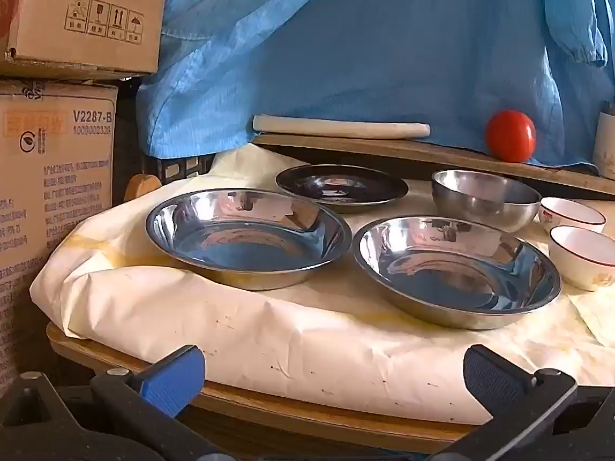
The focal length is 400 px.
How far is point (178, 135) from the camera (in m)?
0.413
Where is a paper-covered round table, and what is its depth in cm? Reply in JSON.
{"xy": [276, 349], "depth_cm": 20.4}
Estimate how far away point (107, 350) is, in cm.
21.1
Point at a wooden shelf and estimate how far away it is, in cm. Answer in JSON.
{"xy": [437, 154], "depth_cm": 48.6}
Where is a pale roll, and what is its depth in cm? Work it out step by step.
Position in the image: (340, 127)
Endpoints: (252, 123), (430, 133)
Apparent size = sqrt((430 - 252)**2 + (133 - 123)**2) = 178 px
Actual size ~ 24.4 cm
Depth = focal length * actual size / apparent size = 400 * 24.4 / 178 = 54.8 cm
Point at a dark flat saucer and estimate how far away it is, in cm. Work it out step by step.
Position in the image: (342, 187)
Endpoints: (276, 181), (405, 194)
Apparent size = sqrt((405 - 276)**2 + (194 - 181)**2) = 130 px
Actual size ~ 15.8 cm
Depth = focal length * actual size / apparent size = 400 * 15.8 / 130 = 48.6 cm
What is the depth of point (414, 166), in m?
0.521
